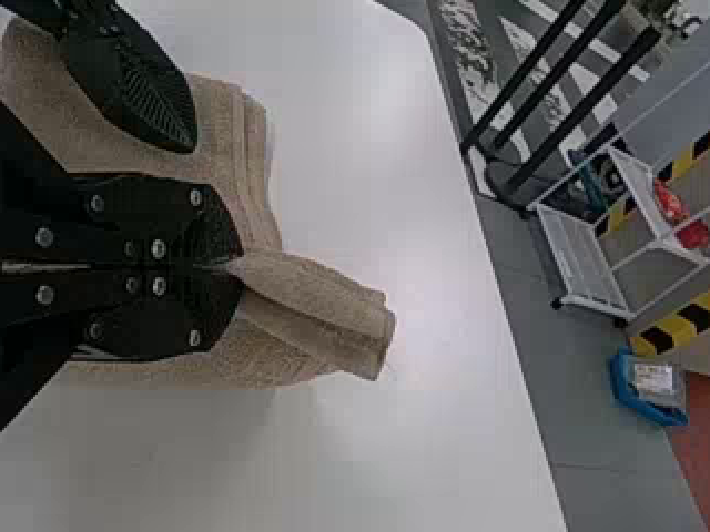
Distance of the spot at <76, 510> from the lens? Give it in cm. 23.7
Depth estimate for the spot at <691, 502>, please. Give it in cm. 161.0
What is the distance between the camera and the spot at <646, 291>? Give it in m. 1.957
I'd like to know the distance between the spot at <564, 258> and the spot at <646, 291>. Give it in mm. 377
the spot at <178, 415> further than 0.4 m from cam no
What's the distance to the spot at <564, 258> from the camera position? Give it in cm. 202.6
